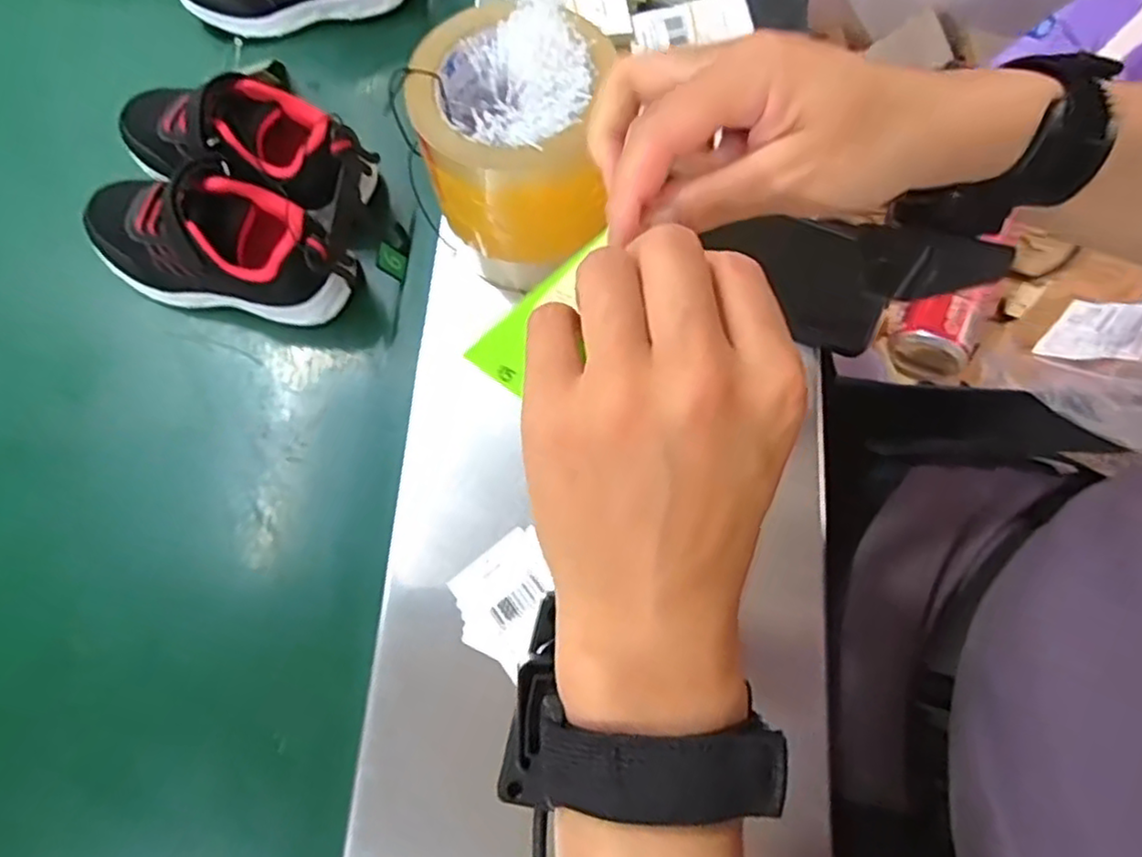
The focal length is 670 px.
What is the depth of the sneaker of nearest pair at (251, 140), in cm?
44.8
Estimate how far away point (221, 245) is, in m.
0.398
